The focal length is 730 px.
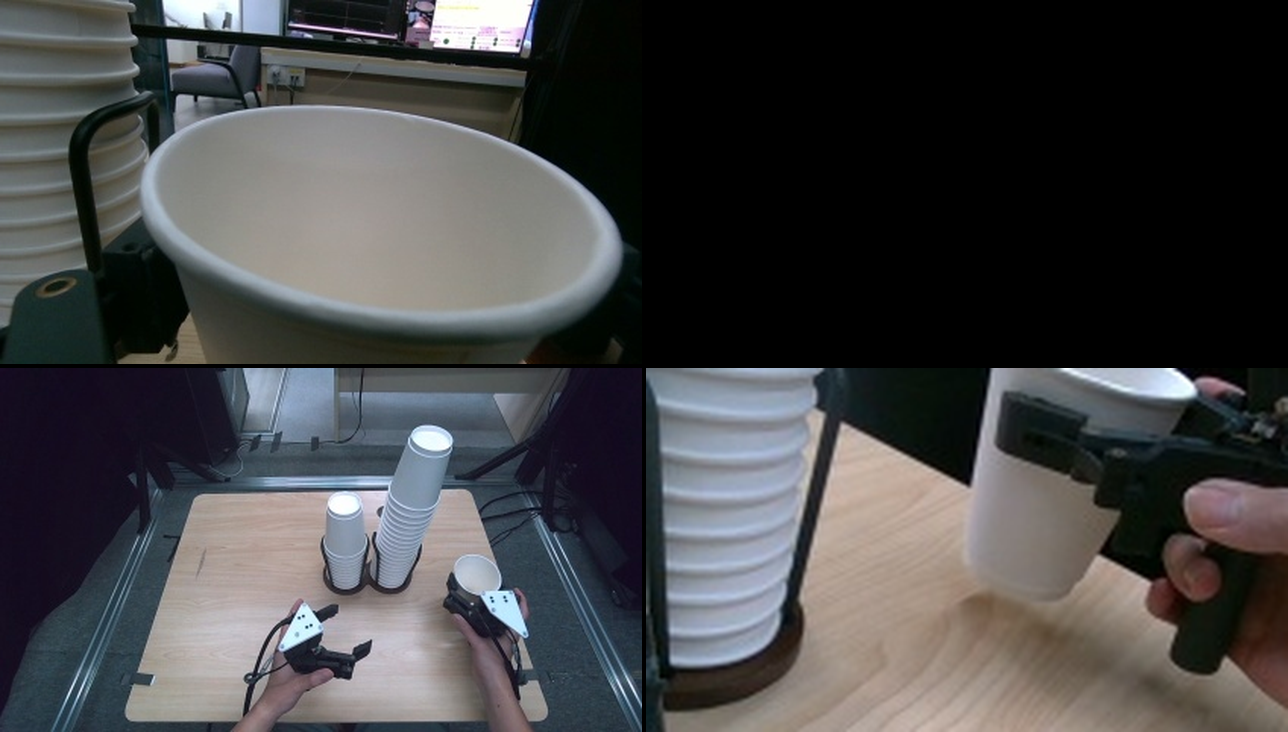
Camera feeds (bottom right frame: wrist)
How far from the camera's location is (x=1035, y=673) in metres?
0.35

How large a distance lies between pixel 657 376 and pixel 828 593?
0.546ft

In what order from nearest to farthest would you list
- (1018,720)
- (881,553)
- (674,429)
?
(674,429)
(1018,720)
(881,553)

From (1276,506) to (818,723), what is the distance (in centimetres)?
18.6

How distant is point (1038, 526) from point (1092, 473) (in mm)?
50

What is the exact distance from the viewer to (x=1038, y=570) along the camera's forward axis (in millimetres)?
330

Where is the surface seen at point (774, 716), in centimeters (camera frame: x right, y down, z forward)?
(-7.6, 6.6, 27.7)

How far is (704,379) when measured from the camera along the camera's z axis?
220mm

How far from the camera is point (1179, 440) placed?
0.27 m

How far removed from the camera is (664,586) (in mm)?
244

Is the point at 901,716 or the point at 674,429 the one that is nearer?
the point at 674,429

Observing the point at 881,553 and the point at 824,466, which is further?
the point at 881,553

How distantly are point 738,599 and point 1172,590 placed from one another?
0.19m

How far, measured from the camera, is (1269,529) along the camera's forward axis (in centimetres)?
25.6

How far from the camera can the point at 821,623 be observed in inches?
13.37

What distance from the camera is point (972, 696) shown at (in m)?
0.32

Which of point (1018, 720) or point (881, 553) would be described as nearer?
point (1018, 720)

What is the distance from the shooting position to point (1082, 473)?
0.28 meters

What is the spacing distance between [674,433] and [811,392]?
5.1 cm

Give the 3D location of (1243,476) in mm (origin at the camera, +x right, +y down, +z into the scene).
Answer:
(96, -25, 262)

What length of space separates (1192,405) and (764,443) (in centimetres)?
17.4

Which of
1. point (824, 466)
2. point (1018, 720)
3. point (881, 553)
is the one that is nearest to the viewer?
point (824, 466)

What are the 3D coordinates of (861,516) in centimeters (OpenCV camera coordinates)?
(-6.5, -2.0, 44.8)
